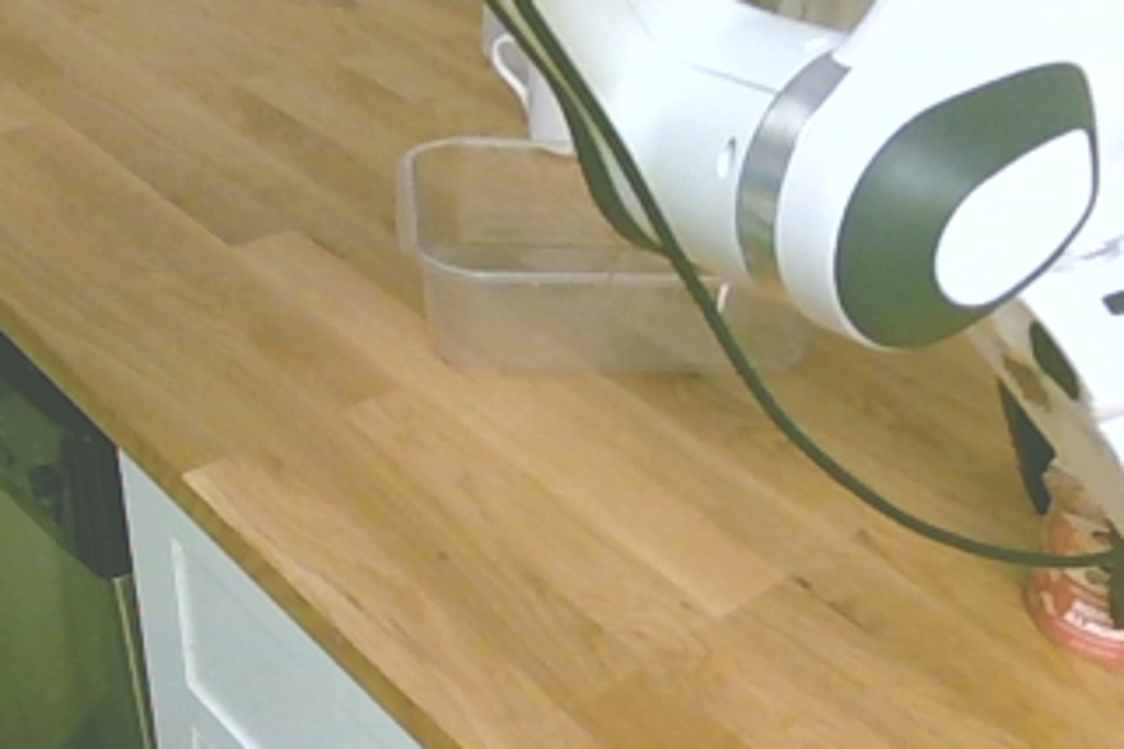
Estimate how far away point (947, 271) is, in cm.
42.5
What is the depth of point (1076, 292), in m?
0.500
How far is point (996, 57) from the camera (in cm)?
42.4
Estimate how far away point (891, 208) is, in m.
0.413
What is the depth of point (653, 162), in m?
0.487
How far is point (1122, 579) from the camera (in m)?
0.591
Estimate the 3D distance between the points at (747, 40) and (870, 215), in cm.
10.0
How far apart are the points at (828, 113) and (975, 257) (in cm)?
6.4
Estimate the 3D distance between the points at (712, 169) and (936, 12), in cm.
8.6
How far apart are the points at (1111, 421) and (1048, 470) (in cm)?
18.2
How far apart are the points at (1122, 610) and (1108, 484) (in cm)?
9.6
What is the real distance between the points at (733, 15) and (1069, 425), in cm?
21.6
